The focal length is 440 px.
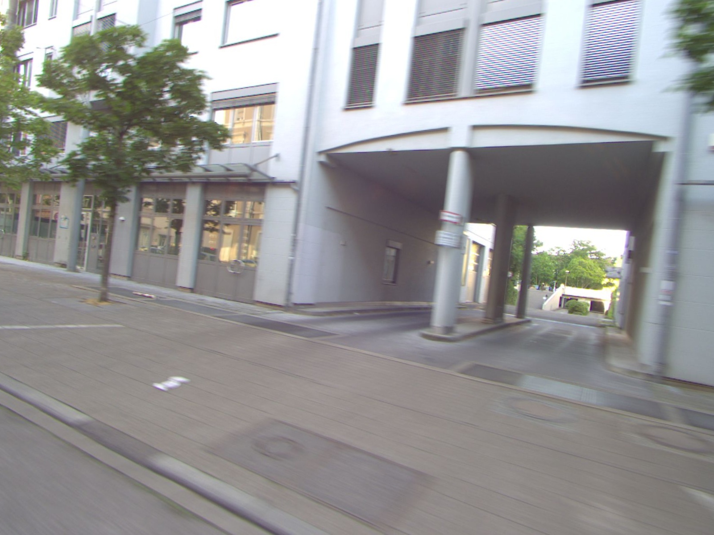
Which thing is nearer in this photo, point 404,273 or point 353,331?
point 353,331

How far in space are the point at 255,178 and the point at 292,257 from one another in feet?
8.44

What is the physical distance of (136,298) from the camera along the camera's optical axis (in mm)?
10865

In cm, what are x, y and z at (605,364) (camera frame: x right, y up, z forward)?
(531, -199, 956)

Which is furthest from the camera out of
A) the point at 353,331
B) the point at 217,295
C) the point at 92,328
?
the point at 217,295

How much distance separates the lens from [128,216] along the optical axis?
1558cm

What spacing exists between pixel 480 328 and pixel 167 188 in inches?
438

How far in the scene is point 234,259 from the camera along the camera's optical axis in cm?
1323

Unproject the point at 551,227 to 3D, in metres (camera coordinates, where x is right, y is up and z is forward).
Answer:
(8.83, 1.74, 20.42)

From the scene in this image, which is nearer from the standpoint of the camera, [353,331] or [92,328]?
[92,328]

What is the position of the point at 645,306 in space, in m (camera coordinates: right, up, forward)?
(6.53, -0.85, 10.22)

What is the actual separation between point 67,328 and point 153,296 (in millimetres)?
4691

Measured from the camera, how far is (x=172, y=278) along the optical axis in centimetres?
1451

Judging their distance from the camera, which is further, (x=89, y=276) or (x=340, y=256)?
(x=89, y=276)

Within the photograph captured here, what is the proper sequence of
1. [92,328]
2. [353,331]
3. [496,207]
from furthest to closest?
1. [496,207]
2. [353,331]
3. [92,328]

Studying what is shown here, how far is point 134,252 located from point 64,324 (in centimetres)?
912

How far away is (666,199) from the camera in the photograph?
8.21 meters

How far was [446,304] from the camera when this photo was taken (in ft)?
33.3

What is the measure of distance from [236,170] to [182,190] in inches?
94.5

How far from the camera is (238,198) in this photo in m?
13.2

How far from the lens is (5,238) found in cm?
2182

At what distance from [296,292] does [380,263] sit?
16.9 feet

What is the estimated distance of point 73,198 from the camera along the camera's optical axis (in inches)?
689
